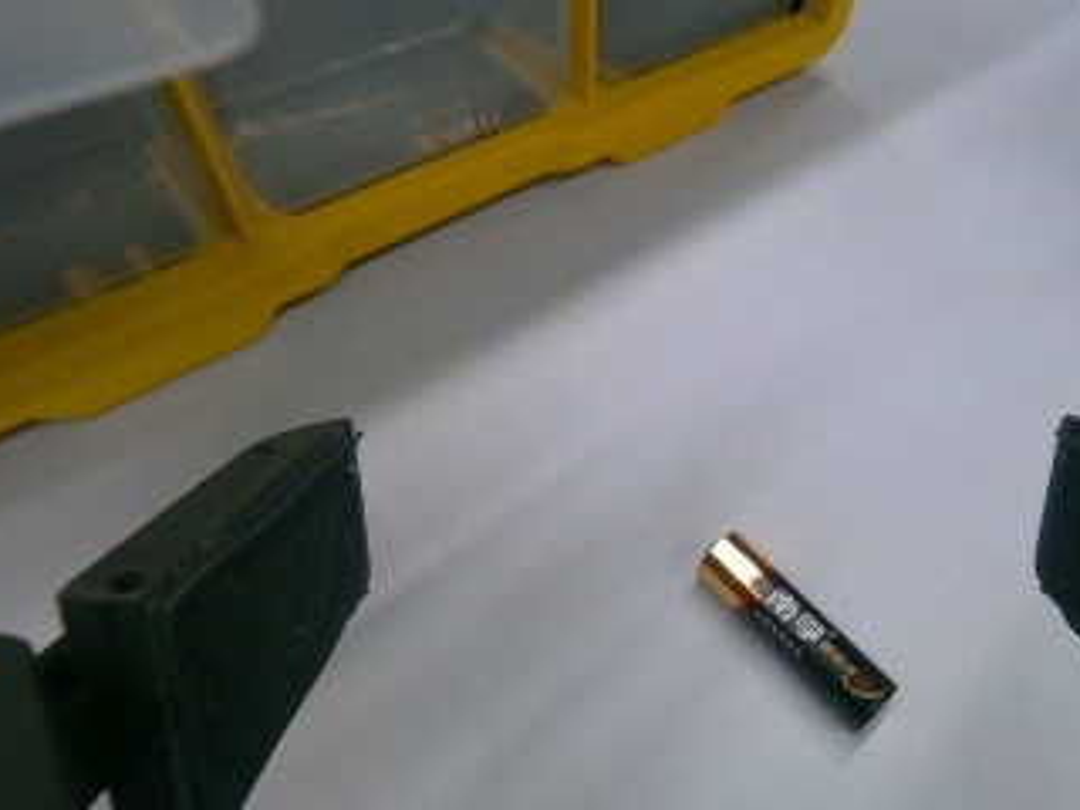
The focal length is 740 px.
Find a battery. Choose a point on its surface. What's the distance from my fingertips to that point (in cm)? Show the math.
Where the fingertips would meet: pixel (687, 454), depth ≈ 11.4 cm
Battery: pixel (740, 575), depth ≈ 17.3 cm
Ahead = object depth - fingertip depth = 17.3 - 11.4 = 5.9 cm
Right of the fingertips ≈ 1.8 cm
Down from the fingertips ≈ 3.3 cm
Straight-line distance = √(ahead² + right² + down²) = √(5.9² + 1.8² + 3.3²) = 7.0 cm
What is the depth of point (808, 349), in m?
0.23
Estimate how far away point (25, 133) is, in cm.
15.7
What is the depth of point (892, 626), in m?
0.17
